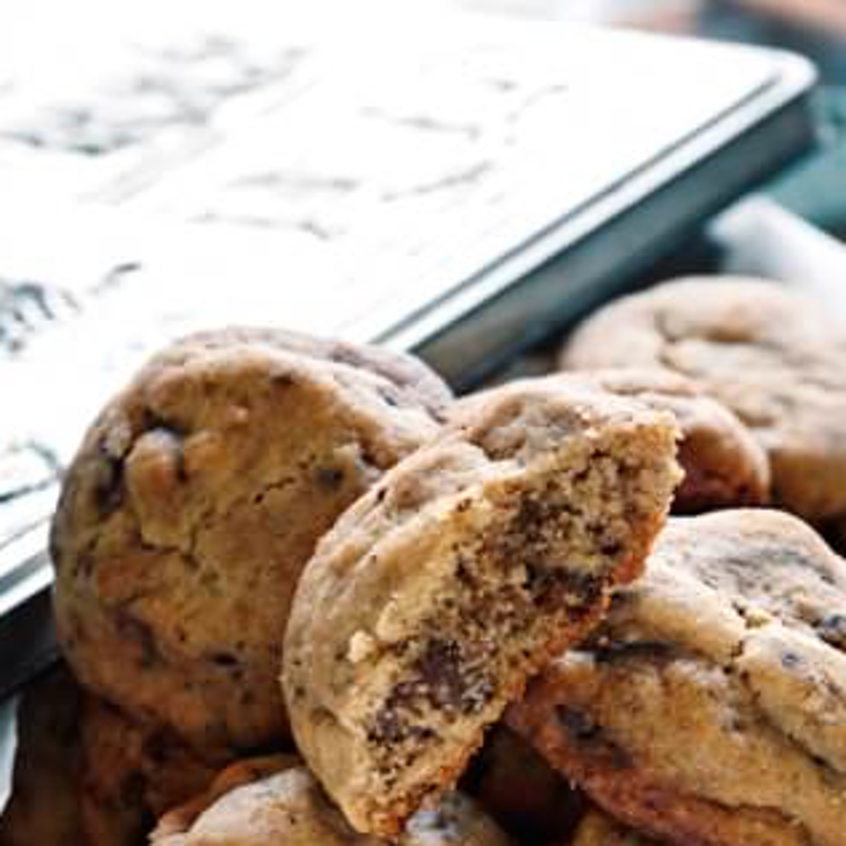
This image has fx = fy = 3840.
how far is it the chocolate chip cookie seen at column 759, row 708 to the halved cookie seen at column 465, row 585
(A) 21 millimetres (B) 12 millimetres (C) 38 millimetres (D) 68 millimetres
C
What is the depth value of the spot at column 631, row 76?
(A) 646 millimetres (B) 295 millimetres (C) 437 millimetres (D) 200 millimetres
A
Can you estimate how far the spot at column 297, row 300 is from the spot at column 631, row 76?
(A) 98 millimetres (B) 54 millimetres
A
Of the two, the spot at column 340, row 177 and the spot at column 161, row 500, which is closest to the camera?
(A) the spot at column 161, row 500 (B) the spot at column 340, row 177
A
